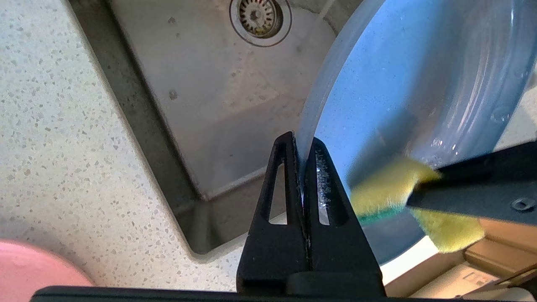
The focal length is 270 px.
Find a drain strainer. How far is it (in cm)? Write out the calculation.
Pixel: (260, 17)
Edge pixels: (231, 23), (290, 23)
Size in pixels = 290 - 231 = 59 px
Real size ~ 11.5 cm
Depth = focal length * real size / size in pixels = 270 * 11.5 / 59 = 52.6 cm
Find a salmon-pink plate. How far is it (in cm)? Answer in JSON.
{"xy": [34, 269], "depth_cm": 23.1}
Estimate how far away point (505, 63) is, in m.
0.184
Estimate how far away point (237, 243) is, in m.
0.287
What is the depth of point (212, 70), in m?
0.483
